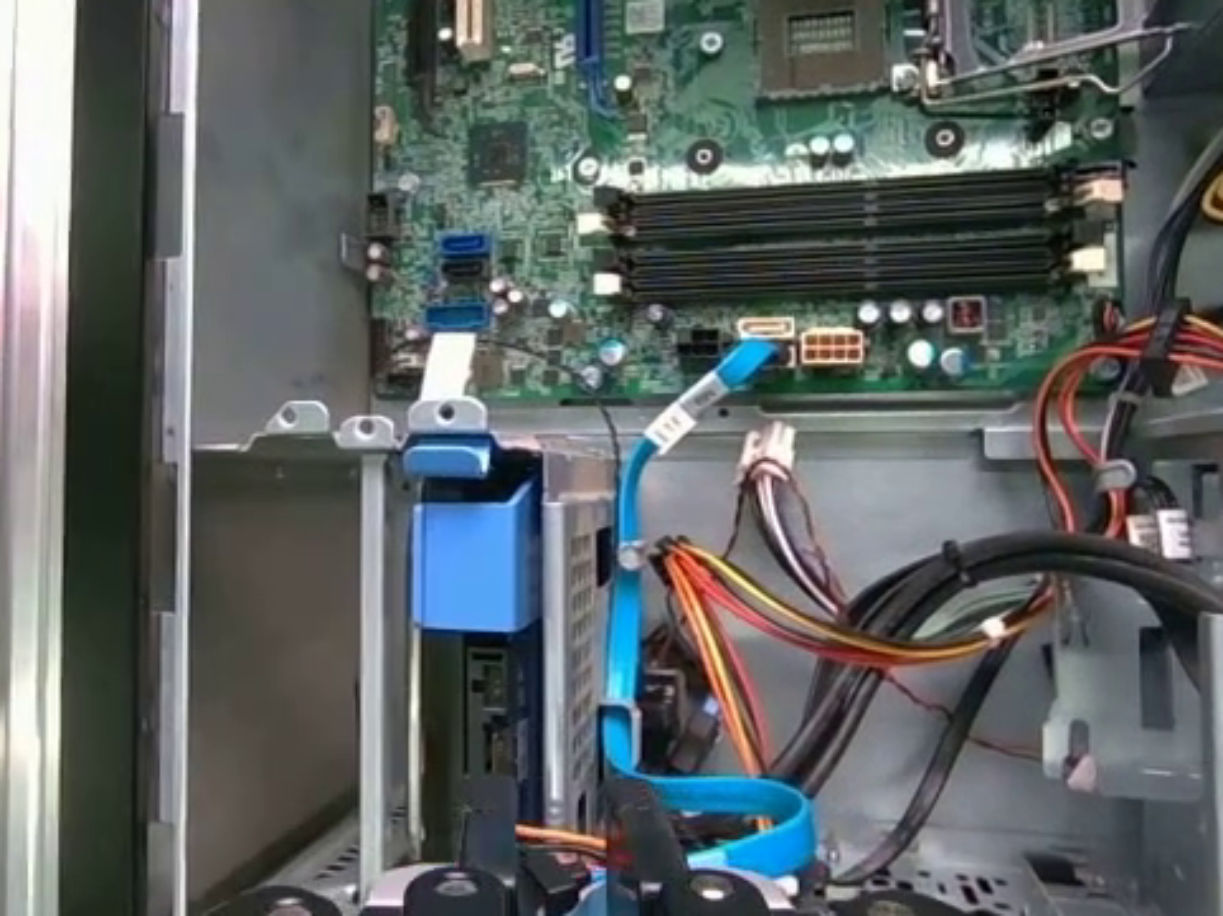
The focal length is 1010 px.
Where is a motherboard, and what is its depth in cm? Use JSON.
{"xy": [734, 72], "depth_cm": 33.4}
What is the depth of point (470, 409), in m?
0.21
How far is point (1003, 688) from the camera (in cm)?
31.7
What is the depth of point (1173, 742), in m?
0.25
